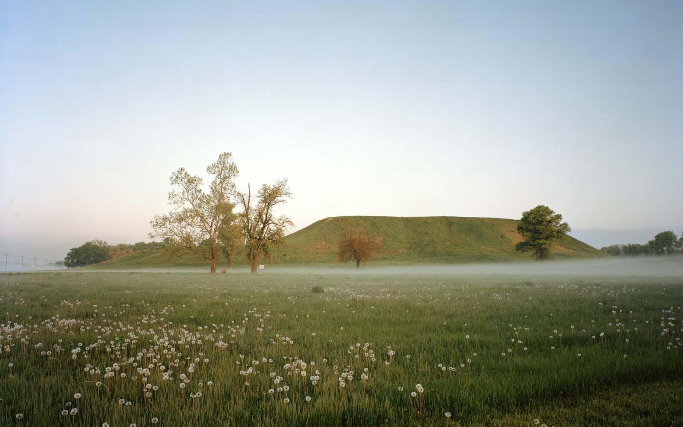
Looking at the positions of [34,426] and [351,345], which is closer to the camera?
[34,426]

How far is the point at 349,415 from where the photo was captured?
11.3 feet

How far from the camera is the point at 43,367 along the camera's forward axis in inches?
185

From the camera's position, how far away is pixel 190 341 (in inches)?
235

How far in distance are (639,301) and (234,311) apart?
1380cm

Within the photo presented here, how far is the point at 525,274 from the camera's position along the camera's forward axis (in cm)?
4697

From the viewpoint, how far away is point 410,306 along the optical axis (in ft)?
35.9

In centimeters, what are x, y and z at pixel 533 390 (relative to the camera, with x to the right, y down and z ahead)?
(234, 216, 402)

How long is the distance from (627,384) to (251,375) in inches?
198

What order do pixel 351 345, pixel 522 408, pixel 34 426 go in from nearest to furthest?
pixel 34 426 < pixel 522 408 < pixel 351 345

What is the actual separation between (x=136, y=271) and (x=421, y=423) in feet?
247

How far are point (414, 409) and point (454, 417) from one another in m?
0.42

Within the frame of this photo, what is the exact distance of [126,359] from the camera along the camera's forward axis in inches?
189

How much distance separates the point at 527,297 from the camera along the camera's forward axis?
44.3ft

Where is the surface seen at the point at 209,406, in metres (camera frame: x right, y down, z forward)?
(-1.40, 2.05, 3.50)

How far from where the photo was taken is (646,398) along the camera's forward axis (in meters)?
3.87

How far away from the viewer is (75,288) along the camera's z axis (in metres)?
16.2

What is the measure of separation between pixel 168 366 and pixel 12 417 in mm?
1781

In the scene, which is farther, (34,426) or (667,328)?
(667,328)

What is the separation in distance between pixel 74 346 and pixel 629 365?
348 inches

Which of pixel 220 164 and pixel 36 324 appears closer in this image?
pixel 36 324

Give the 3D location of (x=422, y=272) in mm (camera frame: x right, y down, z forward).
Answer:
(14504, 10598, 59219)

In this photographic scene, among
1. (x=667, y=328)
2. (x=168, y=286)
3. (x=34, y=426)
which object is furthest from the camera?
(x=168, y=286)
